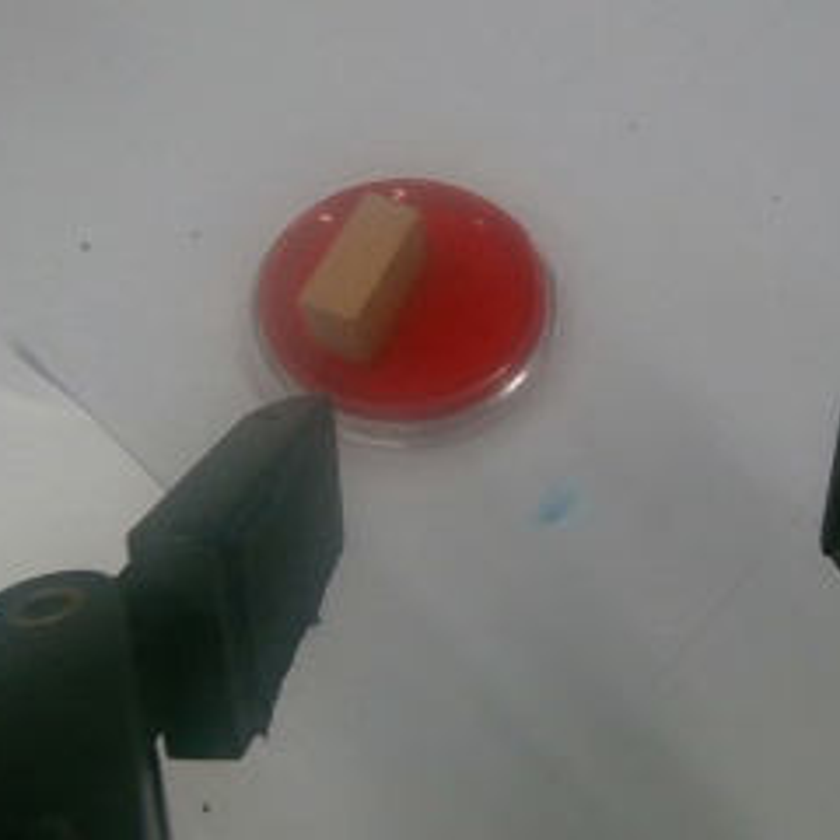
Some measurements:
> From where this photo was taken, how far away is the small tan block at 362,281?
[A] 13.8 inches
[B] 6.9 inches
[B] 6.9 inches
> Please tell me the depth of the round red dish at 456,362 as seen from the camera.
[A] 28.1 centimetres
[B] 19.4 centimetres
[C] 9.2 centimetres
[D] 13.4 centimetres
[B] 19.4 centimetres
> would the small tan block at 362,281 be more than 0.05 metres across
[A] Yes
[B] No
[B] No
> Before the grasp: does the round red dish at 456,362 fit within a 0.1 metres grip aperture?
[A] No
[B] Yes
[B] Yes
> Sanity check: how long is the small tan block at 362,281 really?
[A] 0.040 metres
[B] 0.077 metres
[A] 0.040 metres
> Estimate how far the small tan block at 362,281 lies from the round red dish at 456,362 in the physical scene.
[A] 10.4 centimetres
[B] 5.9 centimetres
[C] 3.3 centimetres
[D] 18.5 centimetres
[C] 3.3 centimetres
